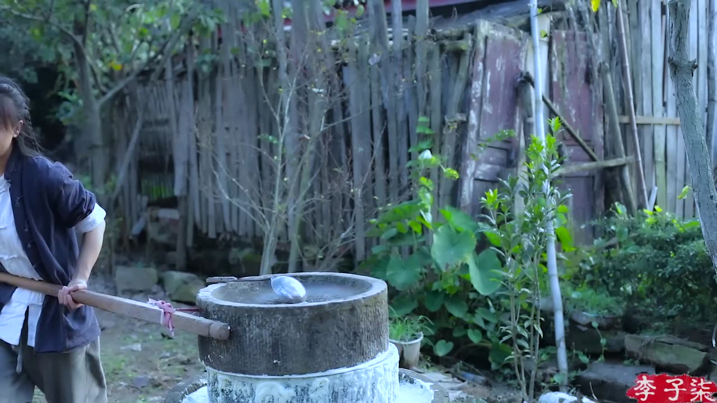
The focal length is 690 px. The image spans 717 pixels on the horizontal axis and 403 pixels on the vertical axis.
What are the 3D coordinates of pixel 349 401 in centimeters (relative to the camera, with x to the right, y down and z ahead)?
(-3, 75, 257)

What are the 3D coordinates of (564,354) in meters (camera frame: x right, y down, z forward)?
(1.41, 1.05, 4.70)

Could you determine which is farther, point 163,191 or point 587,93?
point 163,191

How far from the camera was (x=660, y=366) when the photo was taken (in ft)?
14.9

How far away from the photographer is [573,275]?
5.39 metres

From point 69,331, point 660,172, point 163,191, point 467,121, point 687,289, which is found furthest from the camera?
point 163,191

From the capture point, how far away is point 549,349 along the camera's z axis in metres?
5.01

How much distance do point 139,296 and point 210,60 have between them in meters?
2.42

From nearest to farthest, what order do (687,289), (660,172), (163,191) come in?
(687,289), (660,172), (163,191)

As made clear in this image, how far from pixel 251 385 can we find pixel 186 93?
507 centimetres

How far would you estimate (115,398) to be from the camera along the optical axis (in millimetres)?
4410

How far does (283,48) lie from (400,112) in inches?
43.1

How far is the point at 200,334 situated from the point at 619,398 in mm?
3125

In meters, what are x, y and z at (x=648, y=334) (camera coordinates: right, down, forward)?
(1.98, 0.91, 4.68)

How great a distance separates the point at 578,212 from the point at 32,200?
15.3ft

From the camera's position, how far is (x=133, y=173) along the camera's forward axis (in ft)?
26.2

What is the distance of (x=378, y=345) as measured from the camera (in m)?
2.69

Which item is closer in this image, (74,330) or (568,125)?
(74,330)

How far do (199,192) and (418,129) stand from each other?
2.88 metres

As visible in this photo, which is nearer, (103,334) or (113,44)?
(103,334)

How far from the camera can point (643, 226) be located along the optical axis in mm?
4871

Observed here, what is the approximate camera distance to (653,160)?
6359 mm

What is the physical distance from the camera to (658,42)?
635cm
